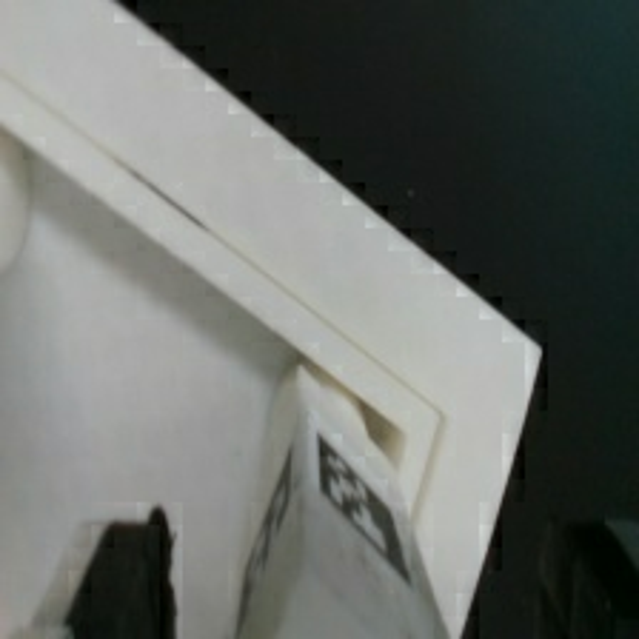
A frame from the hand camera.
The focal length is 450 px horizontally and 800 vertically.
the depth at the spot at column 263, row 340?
146 mm, roughly.

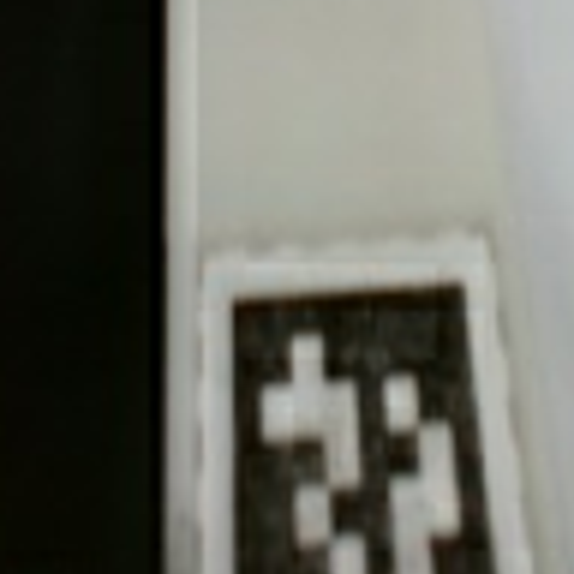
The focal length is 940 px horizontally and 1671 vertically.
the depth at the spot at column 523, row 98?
130 mm, roughly.

